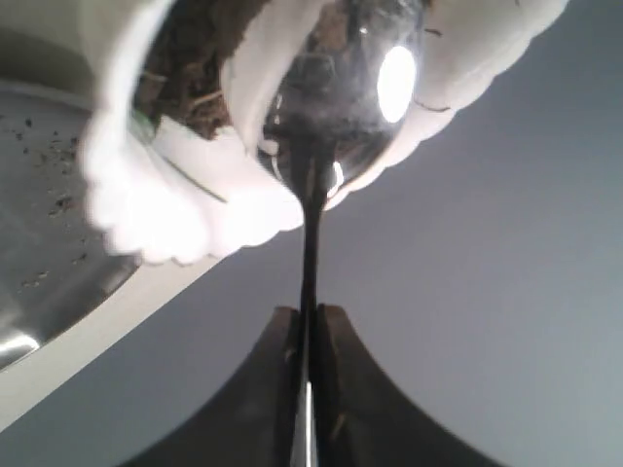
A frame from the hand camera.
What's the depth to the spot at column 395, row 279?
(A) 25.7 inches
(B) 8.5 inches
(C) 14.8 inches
A
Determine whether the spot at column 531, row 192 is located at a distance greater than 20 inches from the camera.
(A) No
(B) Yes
B
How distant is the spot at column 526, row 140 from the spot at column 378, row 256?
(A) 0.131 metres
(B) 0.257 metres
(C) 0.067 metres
B
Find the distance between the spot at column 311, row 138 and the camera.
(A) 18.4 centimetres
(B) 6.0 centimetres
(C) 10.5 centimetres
C
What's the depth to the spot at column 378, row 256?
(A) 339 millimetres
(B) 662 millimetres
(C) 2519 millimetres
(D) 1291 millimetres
B
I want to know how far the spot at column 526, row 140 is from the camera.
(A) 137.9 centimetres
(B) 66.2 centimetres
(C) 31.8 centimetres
B
